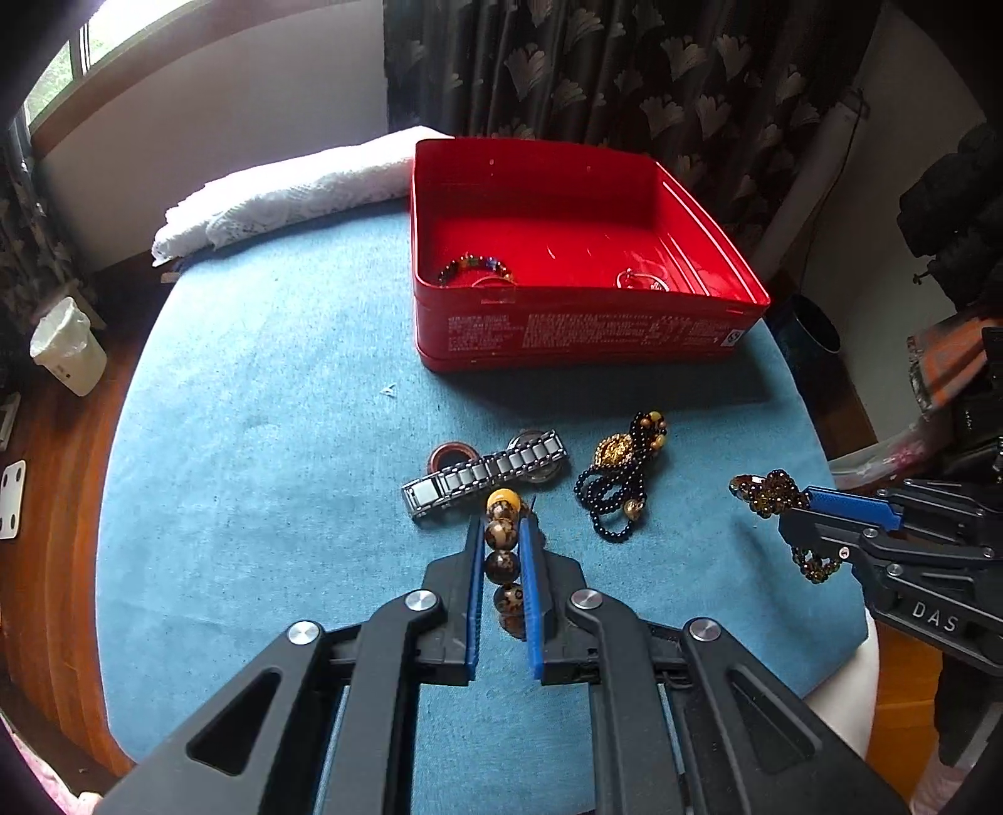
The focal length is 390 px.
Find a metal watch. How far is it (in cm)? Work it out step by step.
Position in the image: (433, 491)
Endpoints: (404, 500), (563, 445)
Apparent span = √((563 - 404)² + (500 - 445)²) = 168 px
Real span ≈ 8.9 cm
Depth = focal length × real span / apparent span = 390 × 8.9 / 168 = 20.7 cm
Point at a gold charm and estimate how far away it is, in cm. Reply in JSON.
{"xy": [614, 451], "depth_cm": 21.6}
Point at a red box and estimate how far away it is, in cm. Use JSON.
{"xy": [569, 216], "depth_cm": 34.2}
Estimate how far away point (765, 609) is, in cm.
18.0
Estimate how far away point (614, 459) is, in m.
0.214
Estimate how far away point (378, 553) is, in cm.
18.0
